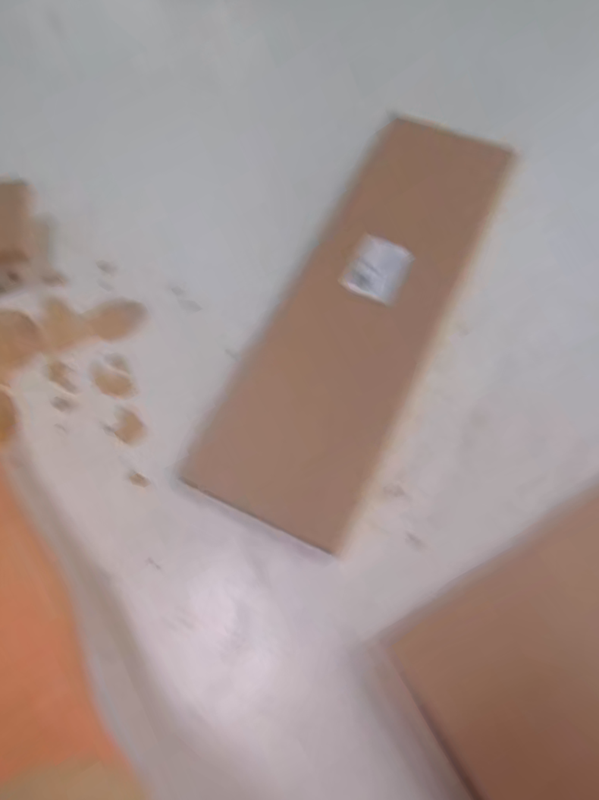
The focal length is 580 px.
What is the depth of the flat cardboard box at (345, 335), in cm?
50.3
